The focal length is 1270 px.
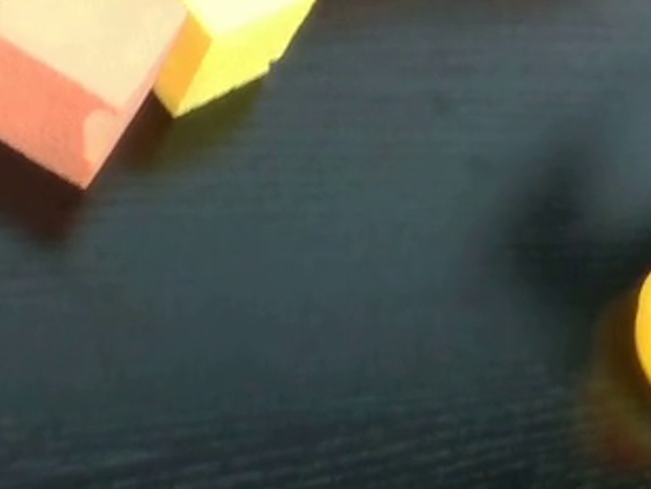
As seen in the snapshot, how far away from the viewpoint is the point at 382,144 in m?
0.357

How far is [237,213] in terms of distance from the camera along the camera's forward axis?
12.86 inches

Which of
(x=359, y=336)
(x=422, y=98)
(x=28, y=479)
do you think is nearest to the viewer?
(x=28, y=479)

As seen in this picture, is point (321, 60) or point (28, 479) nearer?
point (28, 479)

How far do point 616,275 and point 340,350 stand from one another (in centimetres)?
9.5

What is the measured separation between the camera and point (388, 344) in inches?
12.81

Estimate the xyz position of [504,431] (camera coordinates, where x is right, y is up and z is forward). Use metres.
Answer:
(0.046, -0.048, 0.327)

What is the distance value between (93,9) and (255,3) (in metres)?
0.041

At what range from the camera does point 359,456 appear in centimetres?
30.7

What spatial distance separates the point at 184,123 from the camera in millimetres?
334

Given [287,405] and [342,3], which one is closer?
[287,405]

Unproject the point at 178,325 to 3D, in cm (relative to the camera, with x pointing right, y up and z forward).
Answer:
(-3.5, -1.9, 30.5)

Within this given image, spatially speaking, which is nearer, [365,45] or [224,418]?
[224,418]

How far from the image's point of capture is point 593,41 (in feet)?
1.347

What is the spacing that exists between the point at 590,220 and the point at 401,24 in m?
0.081

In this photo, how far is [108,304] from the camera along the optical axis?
30.0cm

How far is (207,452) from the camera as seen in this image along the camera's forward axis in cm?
29.2

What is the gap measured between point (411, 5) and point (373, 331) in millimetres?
114

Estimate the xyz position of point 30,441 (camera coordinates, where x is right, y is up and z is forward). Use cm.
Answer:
(-6.4, -4.3, 27.8)

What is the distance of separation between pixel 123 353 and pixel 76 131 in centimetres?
5.2

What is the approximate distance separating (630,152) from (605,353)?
0.242 feet

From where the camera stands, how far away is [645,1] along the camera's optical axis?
1.413 feet

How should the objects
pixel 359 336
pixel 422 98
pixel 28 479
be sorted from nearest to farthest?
pixel 28 479 < pixel 359 336 < pixel 422 98
